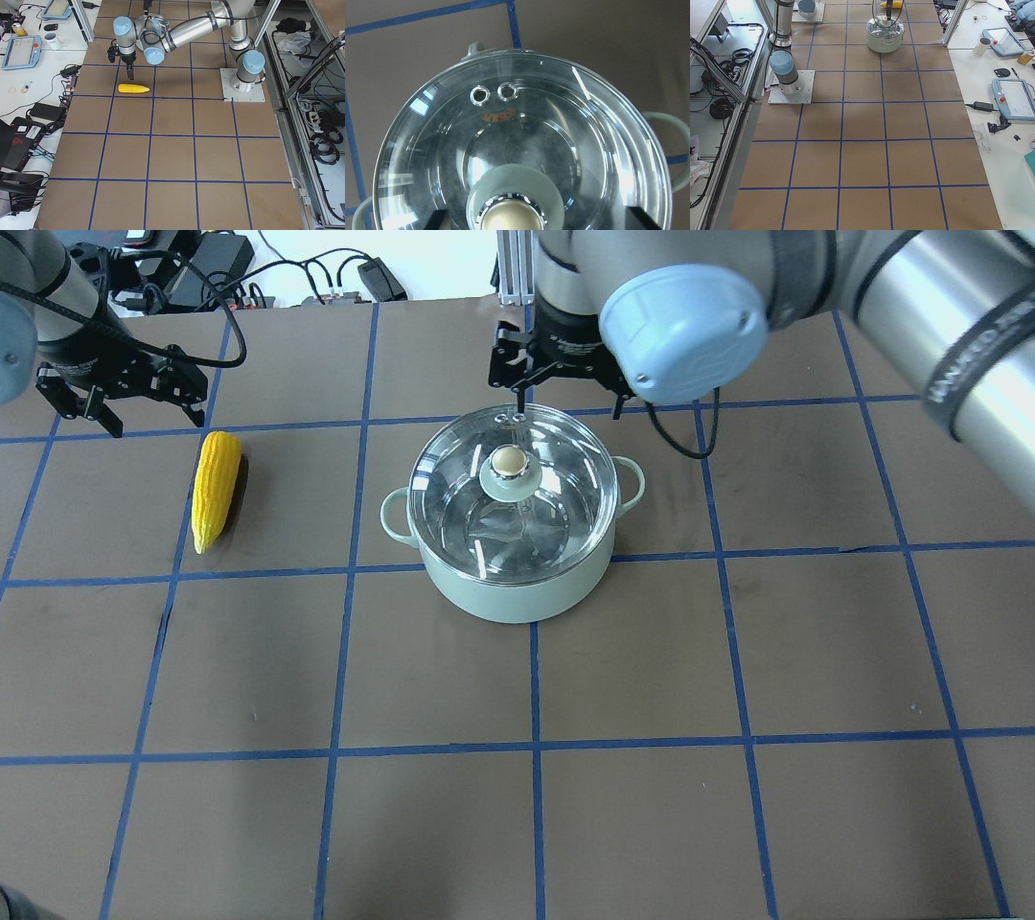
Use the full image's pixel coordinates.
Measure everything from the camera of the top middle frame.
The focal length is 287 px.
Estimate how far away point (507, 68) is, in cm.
23.8
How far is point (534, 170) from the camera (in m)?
0.200
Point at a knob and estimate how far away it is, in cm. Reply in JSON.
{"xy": [512, 226], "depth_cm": 17.2}
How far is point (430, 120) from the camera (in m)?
0.256
